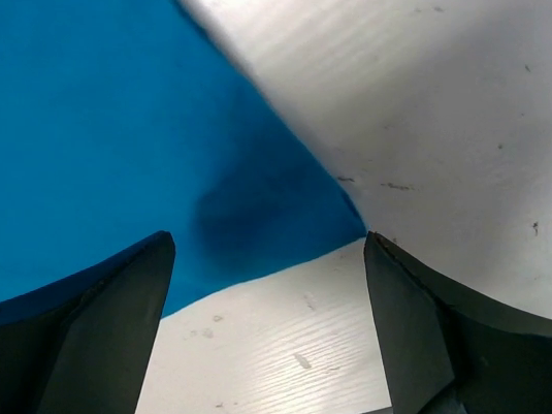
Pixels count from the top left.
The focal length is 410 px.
Looking at pixel (317,379) and pixel (500,409), what sits nearer the lens is pixel (500,409).
Along the camera's viewing axis, pixel (274,126) is 0.140 m out.
Looking through the camera, pixel (416,161) is about 0.139 m away.
Going straight from pixel (317,379) to pixel (191,146) covers 0.150 m.
In this image, the depth of pixel (112,130) is roughly 0.152 m.
